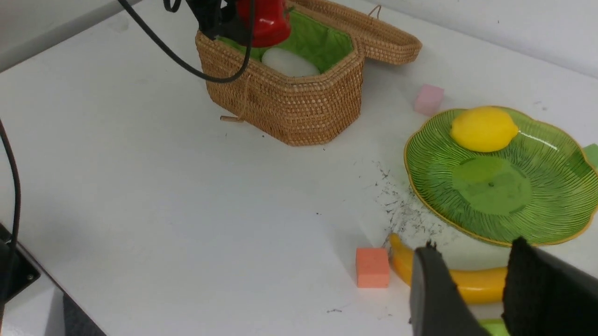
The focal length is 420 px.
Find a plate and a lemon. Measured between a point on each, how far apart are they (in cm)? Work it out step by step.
Plate: pixel (514, 192), depth ~ 58.8 cm
Lemon: pixel (484, 129), depth ~ 59.8 cm
Difference across the image ~ 9.6 cm
Depth difference = 59.8 - 58.8 = 1.0 cm
Distance = sqrt(difference across the image**2 + depth difference**2) = sqrt(9.6**2 + 1.0**2) = 9.7 cm
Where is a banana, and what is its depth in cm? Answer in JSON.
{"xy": [480, 283], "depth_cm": 47.1}
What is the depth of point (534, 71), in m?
0.764
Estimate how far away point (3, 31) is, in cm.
88.3
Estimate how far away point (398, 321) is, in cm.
48.0
